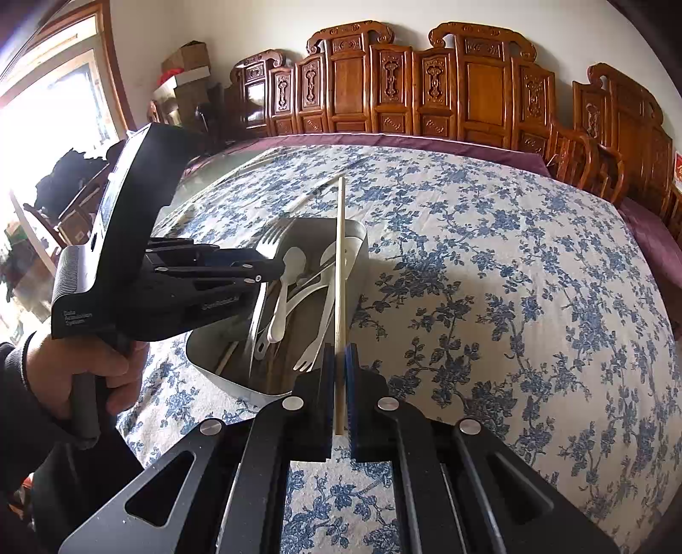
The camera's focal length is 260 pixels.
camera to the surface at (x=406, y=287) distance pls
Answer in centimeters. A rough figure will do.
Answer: Around 28 cm.
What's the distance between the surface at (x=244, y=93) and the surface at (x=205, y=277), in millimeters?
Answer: I'd say 1949 mm.
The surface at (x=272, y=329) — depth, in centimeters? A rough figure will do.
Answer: About 23 cm.
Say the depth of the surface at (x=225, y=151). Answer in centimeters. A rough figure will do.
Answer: I'd estimate 140 cm.
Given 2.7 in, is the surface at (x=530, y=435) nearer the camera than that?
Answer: No
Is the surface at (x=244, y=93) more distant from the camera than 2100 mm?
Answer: No
